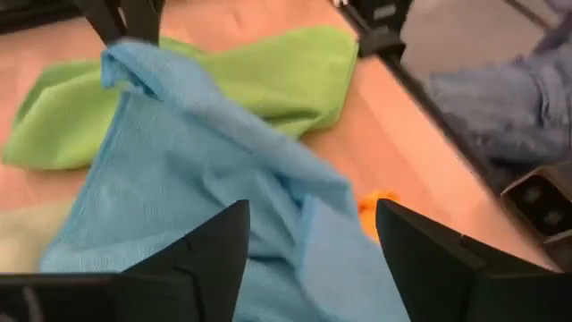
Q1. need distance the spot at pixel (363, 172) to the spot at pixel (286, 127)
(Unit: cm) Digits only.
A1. 7.6

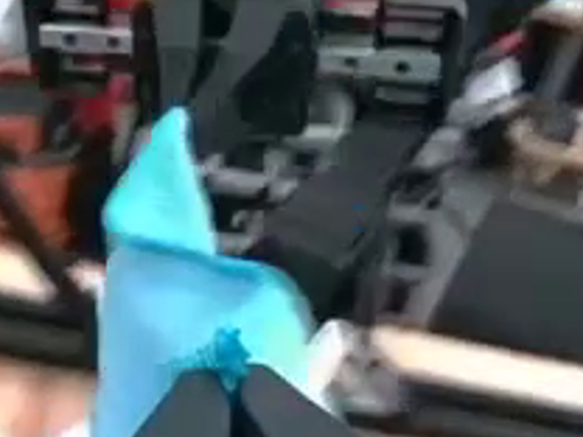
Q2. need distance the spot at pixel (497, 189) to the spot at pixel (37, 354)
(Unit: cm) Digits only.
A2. 192.9

